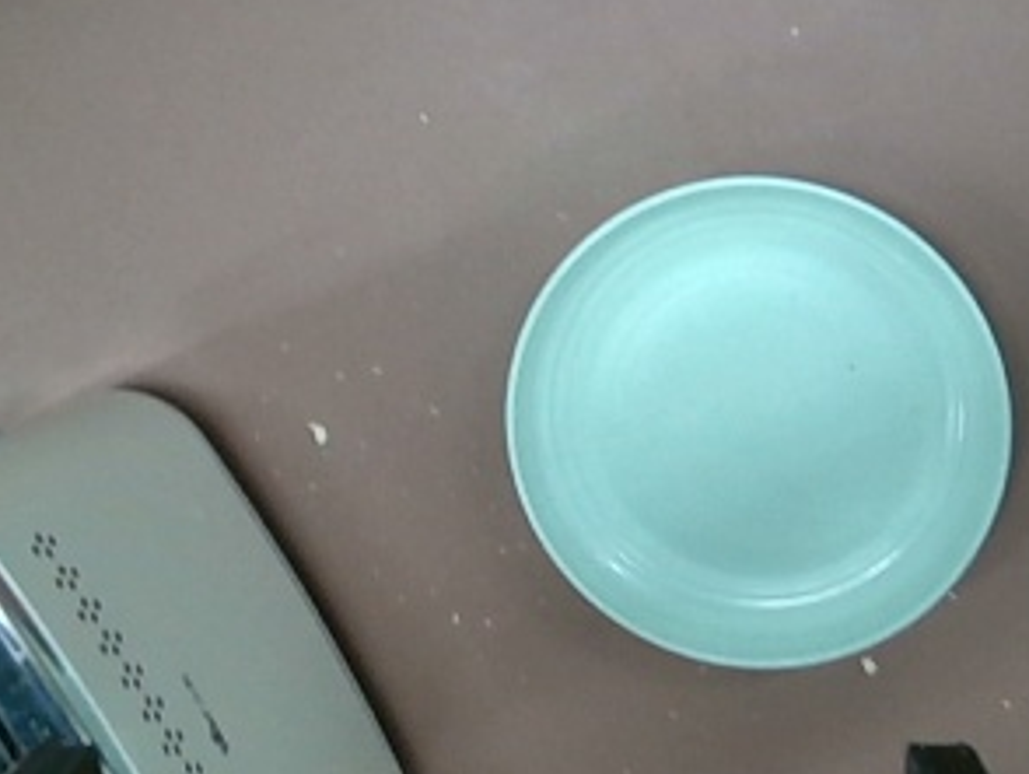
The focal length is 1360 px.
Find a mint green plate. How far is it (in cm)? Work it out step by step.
Position in the image: (761, 401)
Edge pixels: (509, 423), (1009, 423)
Span in pixels = 1009 - 509 = 500 px
True span: about 19.7 cm
Distance = focal length * true span / span in pixels = 1360 * 19.7 / 500 = 53.6 cm
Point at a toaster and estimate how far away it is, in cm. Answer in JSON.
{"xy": [68, 579], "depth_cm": 45.5}
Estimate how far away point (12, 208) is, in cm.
59.9
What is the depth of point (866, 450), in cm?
54.4
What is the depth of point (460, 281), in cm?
57.1
